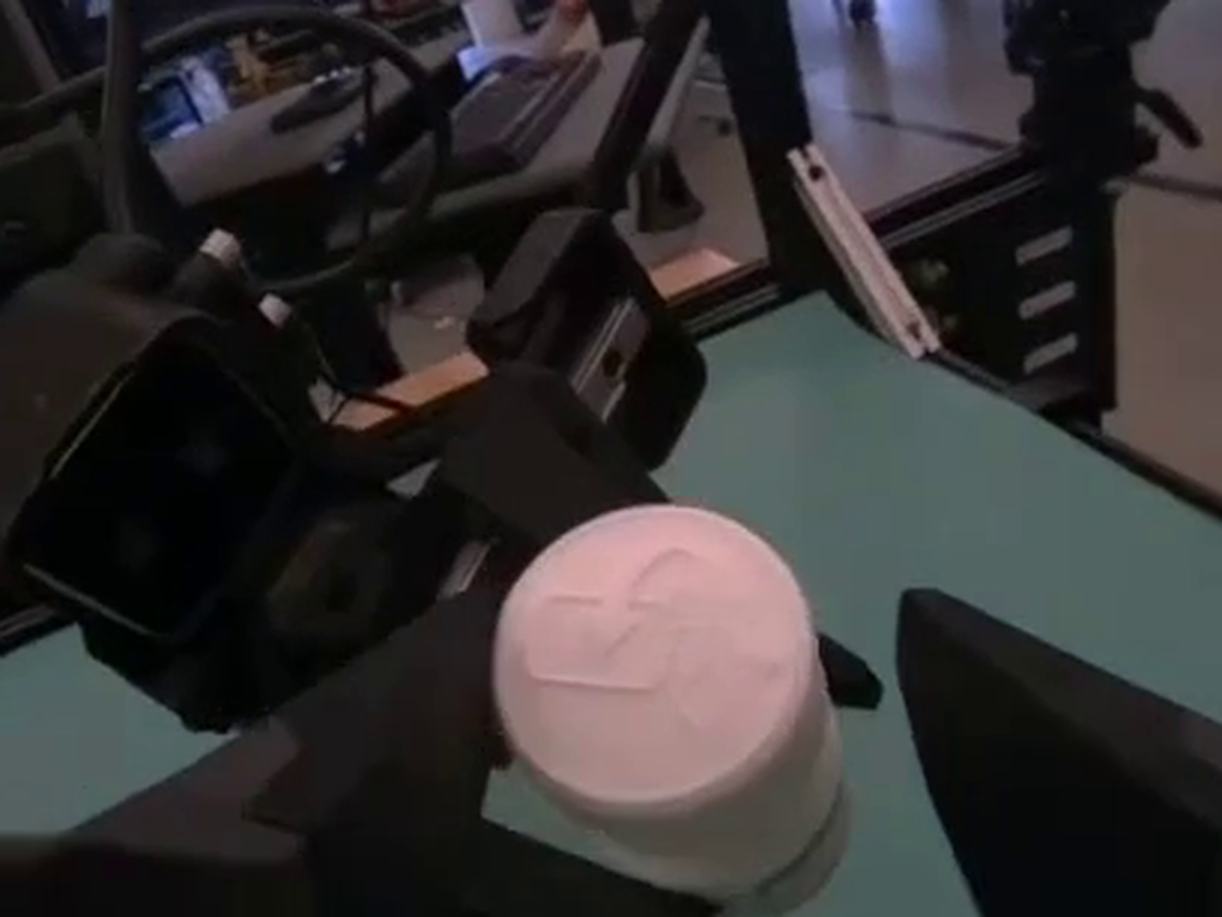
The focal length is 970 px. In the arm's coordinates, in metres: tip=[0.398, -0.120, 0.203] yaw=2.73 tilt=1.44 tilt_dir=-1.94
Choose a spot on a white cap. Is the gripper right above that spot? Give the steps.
White cap: at (652, 670)
Going straight down, the gripper lands: below the picture
Gap right in the picture ≈ -0.004 m
Gap up in the picture ≈ -0.013 m, after correcting for the viewing angle (in raw pixels, the point is above the landing spot)
Picture right, in the arm's axes = (cos(yaw), sin(yaw)) = (cos(2.73), sin(2.73)) = (-0.916, 0.400)
Picture up, in the arm's axes = (-sin(yaw), cos(yaw)) = (-0.400, -0.916)
Move = gap right × picture right + gap up × picture up = -0.004 × (-0.916, 0.400) + (-0.013) × (-0.400, -0.916) = (0.009, 0.010) m
New position = tip + move = (0.398, -0.120) + (0.009, 0.010) = (0.407, -0.110) m
Length of the move = √(0.009² + 0.010²) = 0.013 m
Lined up (within 0.02 m)? 0.013 < 0.02, so yes
